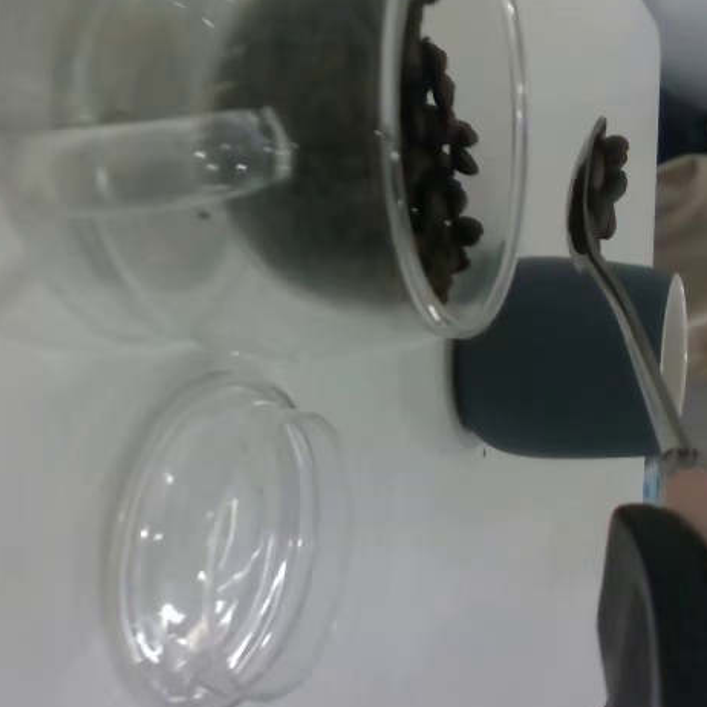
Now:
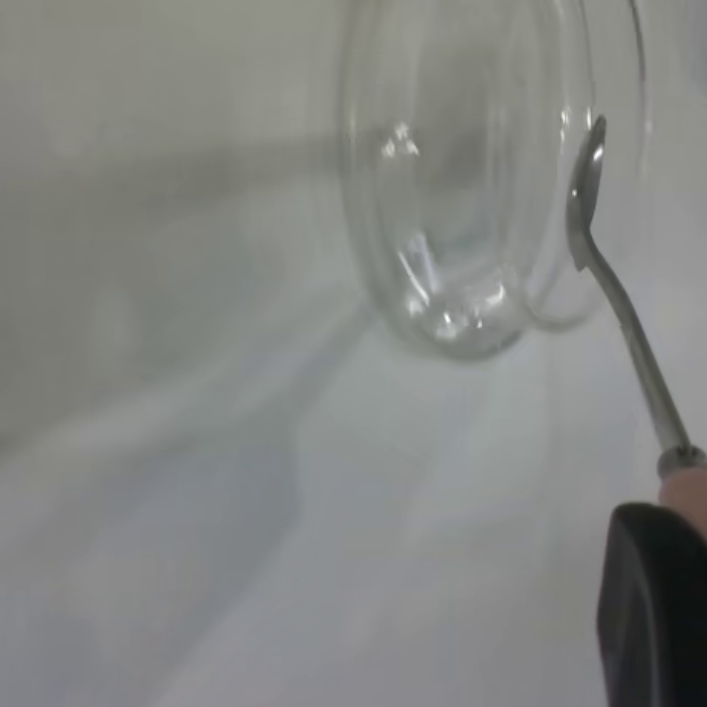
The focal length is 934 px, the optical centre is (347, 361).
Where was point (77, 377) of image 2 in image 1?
out of view
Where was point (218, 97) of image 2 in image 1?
[4, 552]
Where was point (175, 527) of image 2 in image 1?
out of view
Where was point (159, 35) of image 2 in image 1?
out of view
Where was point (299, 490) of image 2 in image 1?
out of view
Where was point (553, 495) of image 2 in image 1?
out of view
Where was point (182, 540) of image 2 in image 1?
out of view
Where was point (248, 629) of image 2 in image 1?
out of view
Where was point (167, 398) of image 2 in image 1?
out of view
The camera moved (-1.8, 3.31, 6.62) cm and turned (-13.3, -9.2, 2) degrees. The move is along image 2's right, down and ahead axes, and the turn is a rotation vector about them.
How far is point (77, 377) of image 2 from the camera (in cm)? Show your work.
Same point in image 1: out of view, so can't triangulate
Depth: about 12.2 cm
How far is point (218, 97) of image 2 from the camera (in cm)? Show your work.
Same point in image 1: (4, 552)
Lens distortion: small
Corrected for the turn = (4, 552) rotated by (13.3, 9.2, -2) degrees = (174, 337)
Disparity in y = 337 - 97 = 240 px
Pixels from centre = 337 - 361 = -24 px
Depth = (focal length * move down - pixels from centre * move ahead) / disparity = (934 * 3.31 - (-24) * 6.62) / 240 = (3091.54 - (-158.88)) / 240 = 3250.42 / 240 = 13.5 cm
